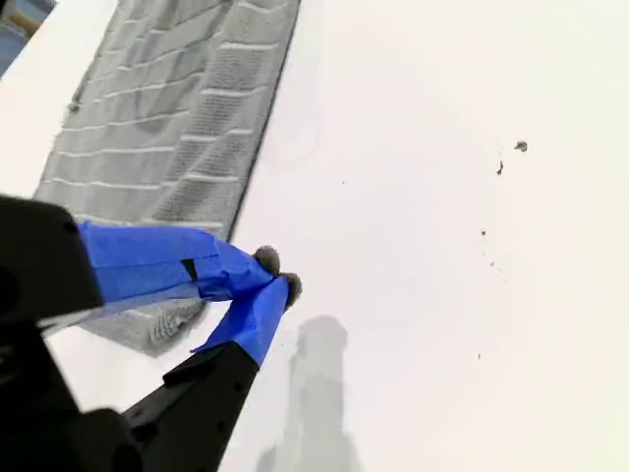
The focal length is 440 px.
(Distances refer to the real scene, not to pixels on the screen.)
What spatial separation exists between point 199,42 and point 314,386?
0.238 meters

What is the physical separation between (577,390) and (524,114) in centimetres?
8.6

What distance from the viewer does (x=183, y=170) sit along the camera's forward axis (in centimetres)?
25.4

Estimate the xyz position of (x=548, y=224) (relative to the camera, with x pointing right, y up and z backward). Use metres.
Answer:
(0.067, 0.003, -0.130)

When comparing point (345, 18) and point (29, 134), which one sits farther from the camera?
point (29, 134)

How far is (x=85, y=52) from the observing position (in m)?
0.430

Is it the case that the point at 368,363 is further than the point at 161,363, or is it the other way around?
the point at 161,363

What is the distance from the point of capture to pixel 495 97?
0.155 metres

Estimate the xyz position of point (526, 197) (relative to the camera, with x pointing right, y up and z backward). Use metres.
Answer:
(0.064, 0.012, -0.137)

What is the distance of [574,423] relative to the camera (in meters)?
0.111

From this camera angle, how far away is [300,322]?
17.5 cm

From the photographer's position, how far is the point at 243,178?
0.223m

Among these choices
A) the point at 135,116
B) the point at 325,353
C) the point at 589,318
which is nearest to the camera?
the point at 589,318

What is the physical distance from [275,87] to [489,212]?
0.461 ft

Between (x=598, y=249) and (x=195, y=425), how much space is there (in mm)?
110

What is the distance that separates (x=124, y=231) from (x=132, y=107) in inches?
10.74

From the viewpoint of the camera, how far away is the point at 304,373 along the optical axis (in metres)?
0.166

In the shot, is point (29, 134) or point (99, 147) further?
point (29, 134)

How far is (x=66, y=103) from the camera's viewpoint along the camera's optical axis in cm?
41.7

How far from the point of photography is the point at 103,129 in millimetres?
341

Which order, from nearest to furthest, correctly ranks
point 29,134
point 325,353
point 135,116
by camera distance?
point 325,353 → point 135,116 → point 29,134

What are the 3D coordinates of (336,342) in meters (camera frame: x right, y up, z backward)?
(0.007, -0.039, -0.162)

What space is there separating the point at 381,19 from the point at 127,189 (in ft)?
0.607
